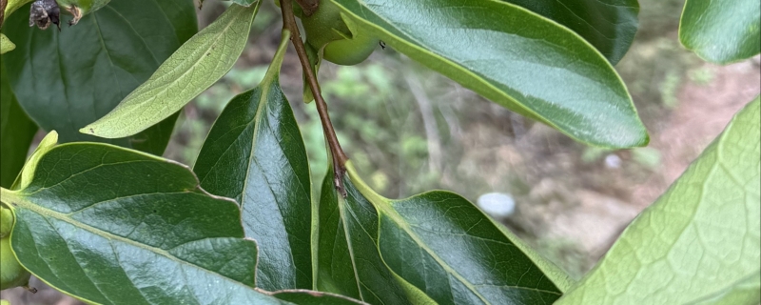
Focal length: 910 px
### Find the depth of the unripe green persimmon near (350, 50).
Around 379 mm.

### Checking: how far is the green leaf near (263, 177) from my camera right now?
I'd estimate 381 mm.

